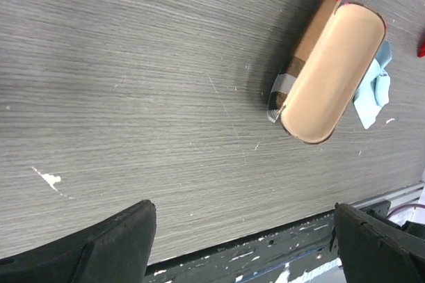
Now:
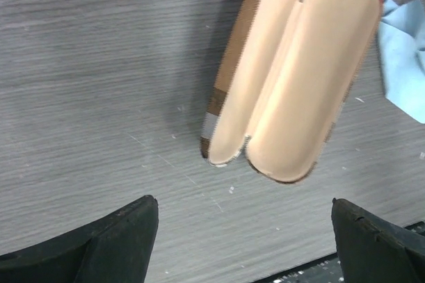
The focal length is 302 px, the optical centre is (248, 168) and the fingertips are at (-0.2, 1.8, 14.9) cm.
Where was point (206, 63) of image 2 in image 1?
[271, 38]
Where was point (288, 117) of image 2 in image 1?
[312, 96]
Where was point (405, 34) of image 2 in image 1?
[376, 62]
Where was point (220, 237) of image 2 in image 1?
[236, 188]
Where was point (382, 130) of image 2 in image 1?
[346, 126]
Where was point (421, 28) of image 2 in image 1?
[386, 60]
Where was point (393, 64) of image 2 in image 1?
[366, 79]
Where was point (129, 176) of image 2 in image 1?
[195, 113]
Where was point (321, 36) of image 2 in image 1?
[341, 44]
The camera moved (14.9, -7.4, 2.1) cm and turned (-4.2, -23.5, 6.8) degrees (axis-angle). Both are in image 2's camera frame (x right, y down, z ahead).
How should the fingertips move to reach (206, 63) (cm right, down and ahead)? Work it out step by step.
In image 1: (271, 38)
Lens distortion: small
Without the rotation = (271, 38) rotated by (4.2, 23.5, -6.8) degrees = (390, -17)
Parallax in x = 390 − 206 = 184 px
Pixels from centre = 390 − 248 = 142 px
Depth = (focal length × move right − pixels from centre × move ahead) ÷ parallax = (302 × 14.9 − 142 × 2.1) ÷ 184 = (4499.8 − 298.2) ÷ 184 = 4201.6 ÷ 184 = 22.8 cm
Right of the camera = (x − centre x) × depth ÷ focal length = (206 − 248) × 22.8 ÷ 302 = -3.2 cm
Down from the camera = (y − centre y) × depth ÷ focal length = (63 − 168) × 22.8 ÷ 302 = -7.9 cm
Offset = (right, down, depth) − fingertips = (-3.2, -7.9, 22.8) − (-0.2, 1.8, 14.9) = (-3.0, -9.7, 7.9) cm
Is that point where the fingertips would close? no
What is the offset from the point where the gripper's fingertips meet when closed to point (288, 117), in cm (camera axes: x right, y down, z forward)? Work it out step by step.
In image 1: (312, 96)
Lens distortion: small
Without the rotation = (312, 96) rotated by (4.2, 23.5, -6.8) degrees = (453, 38)
Parallax in x = 453 − 288 = 165 px
Pixels from centre = 453 − 248 = 205 px
Depth = (focal length × move right − pixels from centre × move ahead) ÷ parallax = (302 × 14.9 − 205 × 2.1) ÷ 165 = (4499.8 − 430.5) ÷ 165 = 4069.3 ÷ 165 = 24.7 cm
Right of the camera = (x − centre x) × depth ÷ focal length = (288 − 248) × 24.7 ÷ 302 = 3.3 cm
Down from the camera = (y − centre y) × depth ÷ focal length = (117 − 168) × 24.7 ÷ 302 = -4.2 cm
Offset = (right, down, depth) − fingertips = (3.3, -4.2, 24.7) − (-0.2, 1.8, 14.9) = (3.5, -6.0, 9.8) cm
Is that point where the fingertips would close? no
